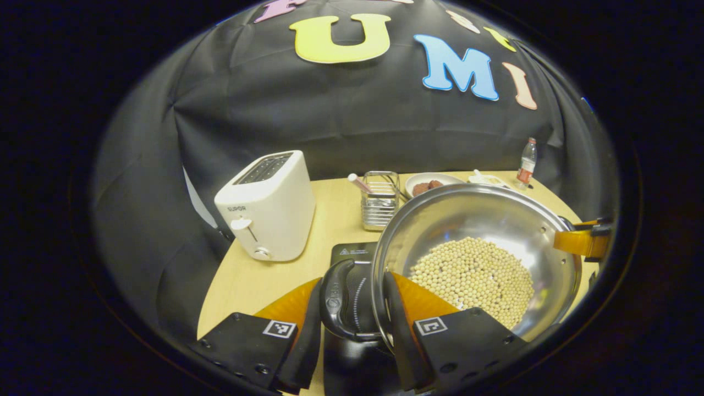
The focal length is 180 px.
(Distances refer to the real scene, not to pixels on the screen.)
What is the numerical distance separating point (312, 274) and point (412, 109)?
596 mm

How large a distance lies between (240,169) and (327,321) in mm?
651

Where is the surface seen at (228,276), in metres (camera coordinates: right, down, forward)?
(-0.273, 0.191, 0.282)

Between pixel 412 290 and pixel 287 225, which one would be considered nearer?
pixel 412 290

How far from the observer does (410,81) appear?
1.388 ft

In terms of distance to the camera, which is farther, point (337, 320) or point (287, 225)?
point (287, 225)

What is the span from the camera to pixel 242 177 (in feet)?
0.954

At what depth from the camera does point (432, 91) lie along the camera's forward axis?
439 millimetres

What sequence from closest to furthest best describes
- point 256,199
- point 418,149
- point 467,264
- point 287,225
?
1. point 467,264
2. point 256,199
3. point 287,225
4. point 418,149

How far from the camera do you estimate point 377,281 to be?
0.123m

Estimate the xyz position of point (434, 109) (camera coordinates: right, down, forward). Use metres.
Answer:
(0.278, -0.352, 0.479)

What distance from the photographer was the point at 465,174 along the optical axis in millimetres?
595

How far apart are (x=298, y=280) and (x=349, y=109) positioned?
1.750ft

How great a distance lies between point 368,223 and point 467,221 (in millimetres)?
216

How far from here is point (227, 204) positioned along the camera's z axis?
227mm

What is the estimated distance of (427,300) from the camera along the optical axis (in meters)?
0.089

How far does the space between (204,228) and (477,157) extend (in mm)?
1169

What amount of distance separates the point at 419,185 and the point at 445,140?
23.6 centimetres

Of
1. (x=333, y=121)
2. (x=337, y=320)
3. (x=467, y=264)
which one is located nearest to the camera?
(x=337, y=320)

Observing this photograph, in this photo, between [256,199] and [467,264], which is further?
[256,199]

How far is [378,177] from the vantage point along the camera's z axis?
0.622m

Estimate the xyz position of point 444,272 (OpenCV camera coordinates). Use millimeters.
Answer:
(120, 107, 189)

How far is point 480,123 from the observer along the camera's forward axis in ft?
1.621
